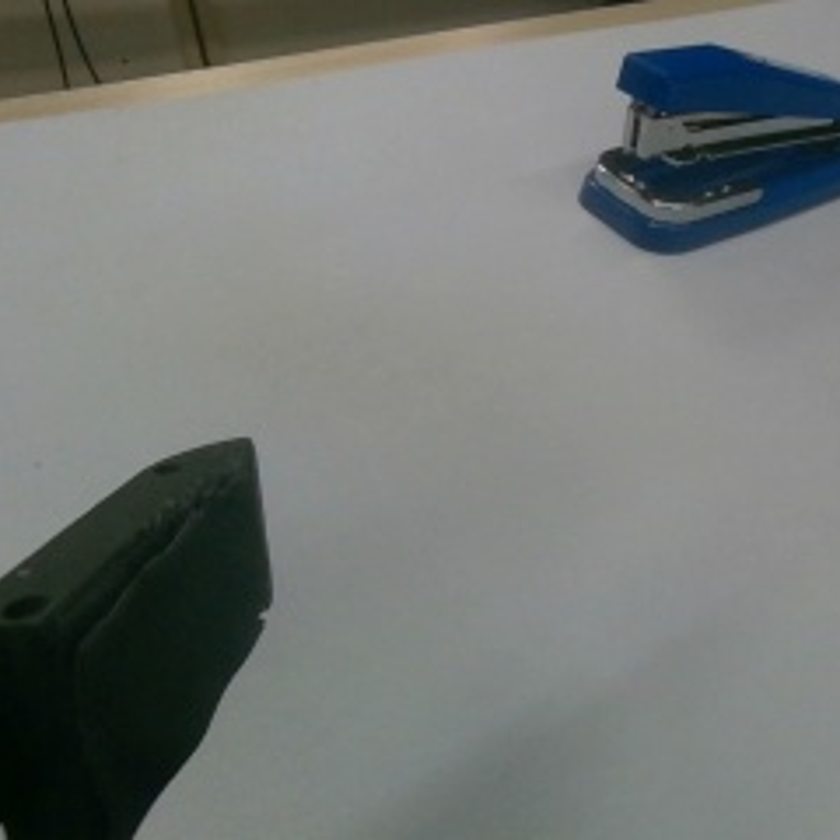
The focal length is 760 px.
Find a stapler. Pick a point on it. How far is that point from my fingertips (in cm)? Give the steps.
Where the fingertips would meet: pixel (600, 470), depth ≈ 11.4 cm
Stapler: pixel (750, 148), depth ≈ 28.7 cm
Ahead = object depth - fingertip depth = 28.7 - 11.4 = 17.3 cm
Right of the fingertips ≈ 7.2 cm
Down from the fingertips ≈ -11.1 cm
Straight-line distance = √(ahead² + right² + down²) = √(17.3² + 7.2² + (-11.1)²) = 21.8 cm
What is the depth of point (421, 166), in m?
0.319
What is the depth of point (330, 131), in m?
0.341
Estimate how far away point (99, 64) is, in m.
1.252
